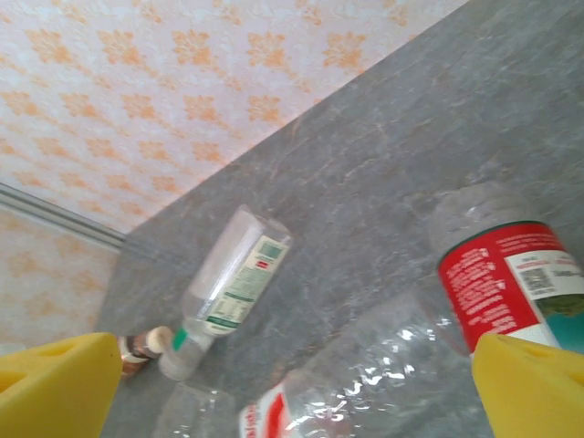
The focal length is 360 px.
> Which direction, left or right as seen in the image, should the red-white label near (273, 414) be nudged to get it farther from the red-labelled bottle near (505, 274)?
left
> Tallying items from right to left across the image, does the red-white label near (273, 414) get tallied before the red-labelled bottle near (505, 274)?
no
